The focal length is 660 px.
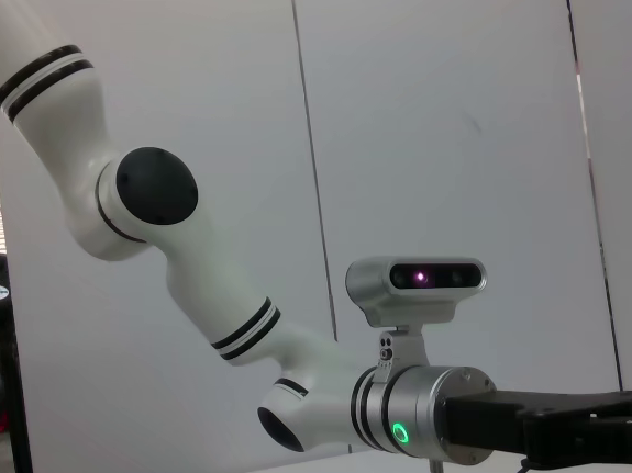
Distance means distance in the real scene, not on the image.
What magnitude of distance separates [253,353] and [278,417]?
0.06 m

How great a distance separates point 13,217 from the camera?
83.5cm

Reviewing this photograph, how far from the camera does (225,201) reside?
85.4 centimetres

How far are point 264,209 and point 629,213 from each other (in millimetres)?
463

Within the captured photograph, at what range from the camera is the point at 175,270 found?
51.3 cm

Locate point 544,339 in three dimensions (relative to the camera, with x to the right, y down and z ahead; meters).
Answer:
(0.305, 0.138, 0.887)

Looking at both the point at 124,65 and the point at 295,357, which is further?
the point at 124,65

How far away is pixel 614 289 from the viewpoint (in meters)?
0.88

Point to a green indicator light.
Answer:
[400, 430]

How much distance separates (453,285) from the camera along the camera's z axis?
49.7cm

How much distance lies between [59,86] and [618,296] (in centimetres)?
73.3

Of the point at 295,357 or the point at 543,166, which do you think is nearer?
the point at 295,357

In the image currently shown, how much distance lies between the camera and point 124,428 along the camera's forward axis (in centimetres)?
84.1

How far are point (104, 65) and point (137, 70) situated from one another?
0.04m

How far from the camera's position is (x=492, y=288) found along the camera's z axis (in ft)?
2.89

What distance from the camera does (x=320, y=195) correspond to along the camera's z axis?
865 millimetres

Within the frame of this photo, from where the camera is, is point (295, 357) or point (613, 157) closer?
point (295, 357)

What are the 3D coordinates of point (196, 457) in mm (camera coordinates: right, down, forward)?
(-152, 280, 849)
